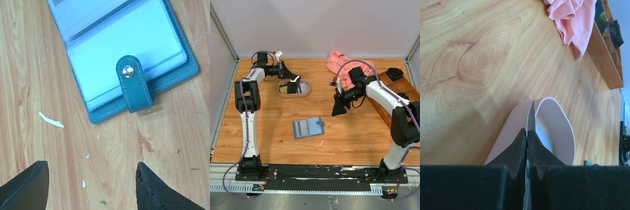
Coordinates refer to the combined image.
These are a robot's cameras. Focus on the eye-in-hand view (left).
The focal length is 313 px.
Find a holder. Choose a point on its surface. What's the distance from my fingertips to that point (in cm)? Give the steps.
Where the fingertips would meet: at (89, 169), depth ≈ 14.9 cm
Holder: at (119, 29), depth ≈ 26.5 cm
Ahead = object depth - fingertip depth = 26.5 - 14.9 = 11.6 cm
Right of the fingertips ≈ 2.2 cm
Down from the fingertips ≈ -10.4 cm
Straight-line distance = √(ahead² + right² + down²) = √(11.6² + 2.2² + (-10.4)²) = 15.7 cm
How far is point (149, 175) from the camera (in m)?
0.122
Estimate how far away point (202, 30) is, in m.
0.243
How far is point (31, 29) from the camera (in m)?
0.326
